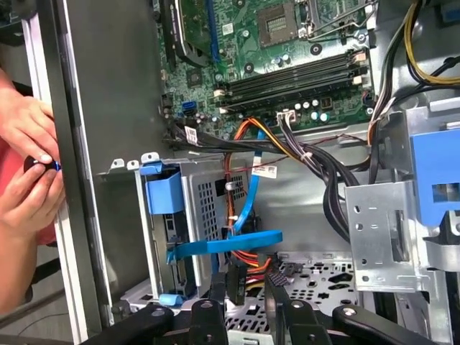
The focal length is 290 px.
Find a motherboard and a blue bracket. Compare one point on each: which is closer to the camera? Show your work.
Motherboard: at (241, 59), depth ~ 33.2 cm
Blue bracket: at (435, 150), depth ~ 13.7 cm
Depths: 13.7 < 33.2
Closer to the camera: blue bracket
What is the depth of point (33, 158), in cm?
44.9
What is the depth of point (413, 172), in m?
0.15
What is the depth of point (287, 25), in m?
0.31
